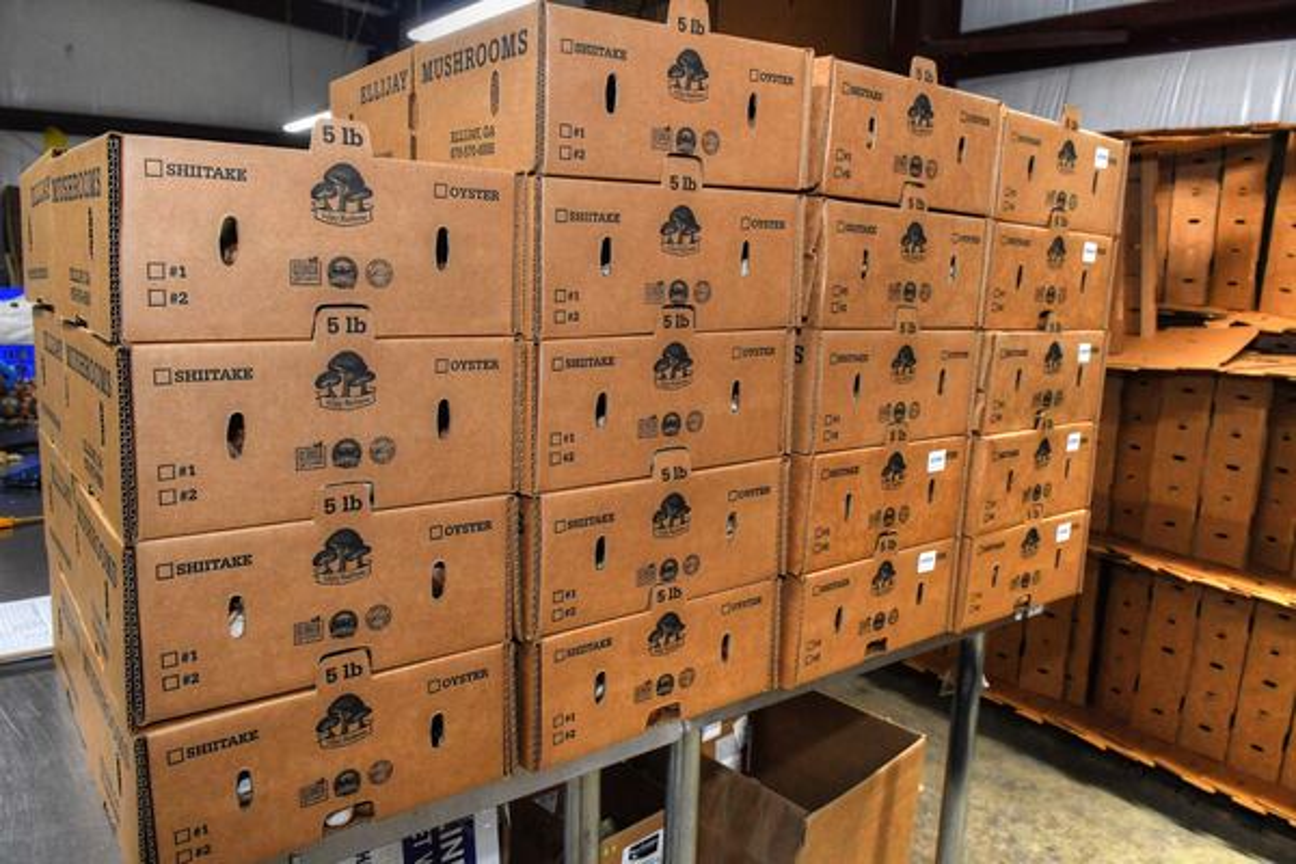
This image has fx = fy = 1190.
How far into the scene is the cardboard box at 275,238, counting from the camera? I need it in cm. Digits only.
101

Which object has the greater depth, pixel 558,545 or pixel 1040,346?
pixel 1040,346

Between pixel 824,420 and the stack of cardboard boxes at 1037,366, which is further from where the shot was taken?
stack of cardboard boxes at 1037,366

